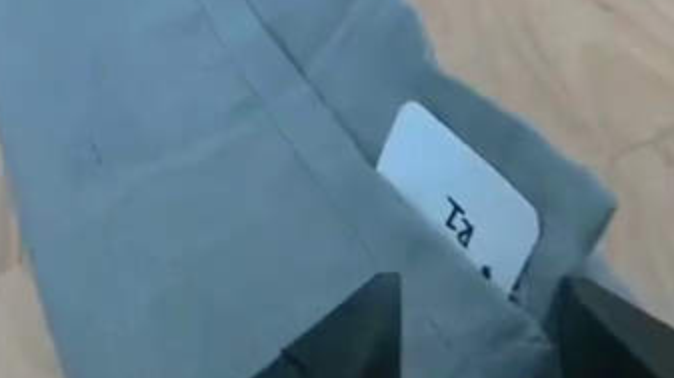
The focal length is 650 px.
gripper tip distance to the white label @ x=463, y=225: 5 cm.
